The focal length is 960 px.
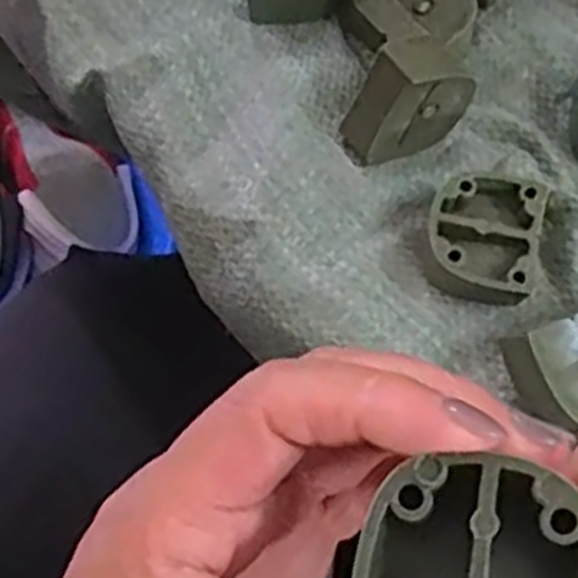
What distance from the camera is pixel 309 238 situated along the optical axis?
0.36m

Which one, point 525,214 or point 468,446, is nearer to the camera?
point 468,446

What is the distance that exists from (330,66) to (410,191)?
6.1 centimetres

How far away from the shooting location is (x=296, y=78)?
382 mm

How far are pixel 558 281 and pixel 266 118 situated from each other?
0.420ft

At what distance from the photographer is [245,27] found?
1.318 feet

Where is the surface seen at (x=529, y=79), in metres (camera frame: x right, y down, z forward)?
(0.098, -0.085, 0.388)

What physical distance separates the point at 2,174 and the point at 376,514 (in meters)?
0.94

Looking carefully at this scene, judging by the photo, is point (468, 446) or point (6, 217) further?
point (6, 217)

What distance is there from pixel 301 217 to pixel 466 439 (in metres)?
0.20

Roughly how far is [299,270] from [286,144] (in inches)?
1.98

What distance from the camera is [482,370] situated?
0.34 meters

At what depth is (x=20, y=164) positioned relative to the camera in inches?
40.60

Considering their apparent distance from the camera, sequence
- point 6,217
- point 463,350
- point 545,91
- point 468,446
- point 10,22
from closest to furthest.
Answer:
point 468,446
point 463,350
point 545,91
point 10,22
point 6,217

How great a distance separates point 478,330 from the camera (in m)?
0.35

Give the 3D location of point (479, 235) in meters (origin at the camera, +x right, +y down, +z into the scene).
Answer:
(0.068, -0.019, 0.342)

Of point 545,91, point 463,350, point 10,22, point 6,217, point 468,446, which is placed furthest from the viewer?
point 6,217

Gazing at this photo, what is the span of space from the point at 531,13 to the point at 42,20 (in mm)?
203

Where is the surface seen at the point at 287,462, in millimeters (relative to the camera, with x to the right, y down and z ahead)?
(0, 34, 186)

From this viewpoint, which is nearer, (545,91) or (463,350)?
(463,350)

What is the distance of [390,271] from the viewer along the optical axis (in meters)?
0.35

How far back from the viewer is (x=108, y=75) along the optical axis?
384 mm

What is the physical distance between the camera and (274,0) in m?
0.39
